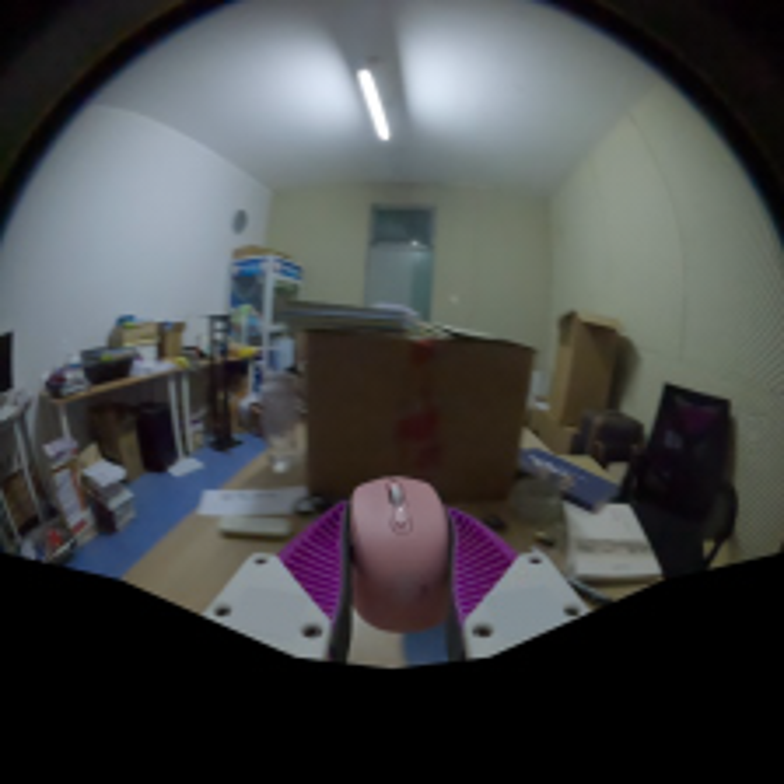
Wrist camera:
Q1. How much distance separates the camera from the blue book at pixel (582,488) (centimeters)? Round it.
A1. About 56 cm

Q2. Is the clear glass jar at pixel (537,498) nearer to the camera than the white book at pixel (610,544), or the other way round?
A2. The white book

